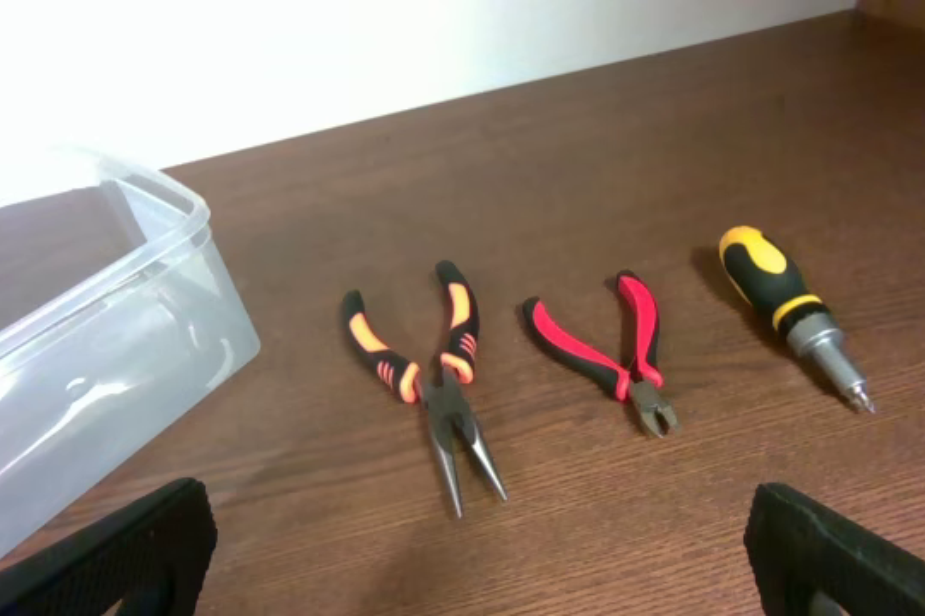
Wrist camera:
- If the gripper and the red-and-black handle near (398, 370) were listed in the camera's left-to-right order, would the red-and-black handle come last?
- No.
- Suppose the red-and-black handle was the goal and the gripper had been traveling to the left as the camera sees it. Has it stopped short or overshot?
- Stopped short.
